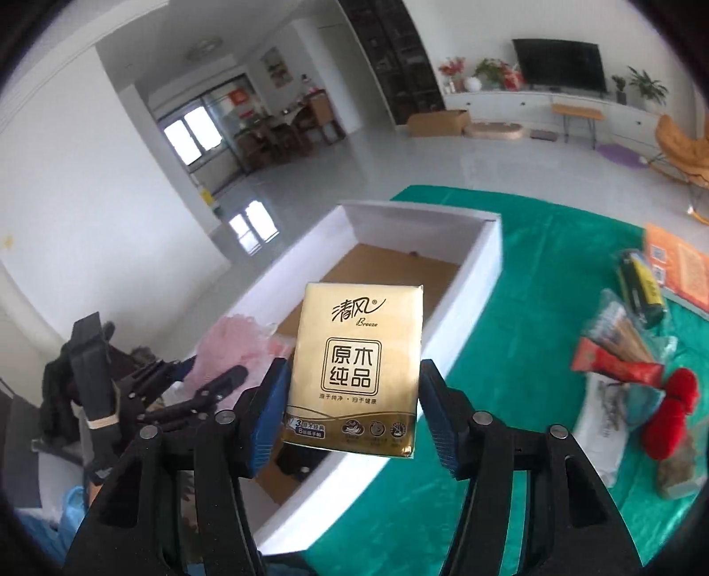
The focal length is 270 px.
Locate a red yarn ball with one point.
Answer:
(674,412)

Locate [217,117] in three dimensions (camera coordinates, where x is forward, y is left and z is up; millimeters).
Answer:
(4007, 2546, 3389)

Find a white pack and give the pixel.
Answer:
(607,417)

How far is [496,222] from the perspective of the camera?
12.14 inches

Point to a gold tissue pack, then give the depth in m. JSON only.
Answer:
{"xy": [355, 368], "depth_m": 0.105}

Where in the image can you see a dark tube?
[643,284]

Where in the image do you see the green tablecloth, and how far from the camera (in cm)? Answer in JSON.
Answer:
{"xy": [532, 310], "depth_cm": 30.6}

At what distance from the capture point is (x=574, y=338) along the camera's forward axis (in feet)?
0.83

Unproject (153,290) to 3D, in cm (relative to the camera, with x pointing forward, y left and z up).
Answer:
(169.5, 150.2, 2.3)

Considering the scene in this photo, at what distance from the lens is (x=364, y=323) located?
11.1 centimetres

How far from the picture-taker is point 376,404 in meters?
0.10

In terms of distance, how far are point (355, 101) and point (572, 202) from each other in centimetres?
383.6

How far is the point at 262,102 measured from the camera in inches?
173.11

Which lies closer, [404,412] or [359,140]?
[404,412]

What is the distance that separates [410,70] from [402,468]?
3.46 m

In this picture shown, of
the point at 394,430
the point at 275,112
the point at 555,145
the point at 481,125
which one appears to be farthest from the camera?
the point at 275,112

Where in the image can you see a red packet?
[621, 363]

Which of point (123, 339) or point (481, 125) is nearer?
point (123, 339)

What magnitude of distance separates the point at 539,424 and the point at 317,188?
2.72m

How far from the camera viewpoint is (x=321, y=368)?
0.11 meters

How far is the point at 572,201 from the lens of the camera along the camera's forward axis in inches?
44.63

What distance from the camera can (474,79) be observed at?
6.331 feet
